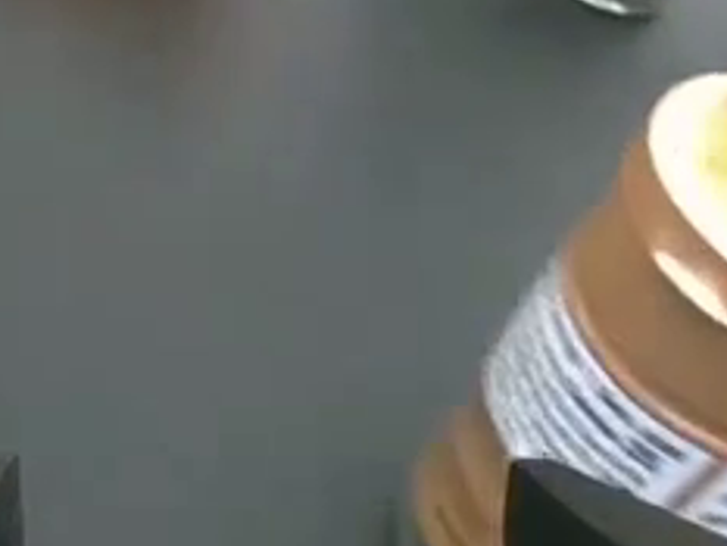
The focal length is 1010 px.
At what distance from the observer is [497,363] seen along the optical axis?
0.190 metres

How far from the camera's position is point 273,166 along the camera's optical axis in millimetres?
300

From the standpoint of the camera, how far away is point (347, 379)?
253mm

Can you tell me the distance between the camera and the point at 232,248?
27.2 centimetres

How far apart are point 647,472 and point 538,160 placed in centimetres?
19.1

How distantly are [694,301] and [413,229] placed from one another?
6.28 inches

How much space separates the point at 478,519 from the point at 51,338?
10.7 cm

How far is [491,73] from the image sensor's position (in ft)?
1.212

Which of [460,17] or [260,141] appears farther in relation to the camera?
[460,17]

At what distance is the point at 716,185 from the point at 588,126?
217mm

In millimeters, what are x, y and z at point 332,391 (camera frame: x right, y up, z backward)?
(-8, -29, -249)

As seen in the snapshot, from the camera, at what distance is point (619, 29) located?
41.9cm

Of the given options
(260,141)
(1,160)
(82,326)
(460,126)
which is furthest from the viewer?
(460,126)

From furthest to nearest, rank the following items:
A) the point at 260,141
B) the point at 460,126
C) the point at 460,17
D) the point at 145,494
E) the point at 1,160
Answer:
the point at 460,17, the point at 460,126, the point at 260,141, the point at 1,160, the point at 145,494

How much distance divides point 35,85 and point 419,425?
0.493 ft

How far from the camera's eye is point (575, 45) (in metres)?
0.399

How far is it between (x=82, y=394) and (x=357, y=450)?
65mm

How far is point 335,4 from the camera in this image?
370 mm

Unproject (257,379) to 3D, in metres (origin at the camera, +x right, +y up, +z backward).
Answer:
(-0.026, -0.026, -0.243)

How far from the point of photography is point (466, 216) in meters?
0.311

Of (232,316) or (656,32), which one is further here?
(656,32)

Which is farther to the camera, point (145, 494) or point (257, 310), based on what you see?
point (257, 310)

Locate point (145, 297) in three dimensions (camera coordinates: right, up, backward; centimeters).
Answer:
(-5.5, -0.6, -25.0)
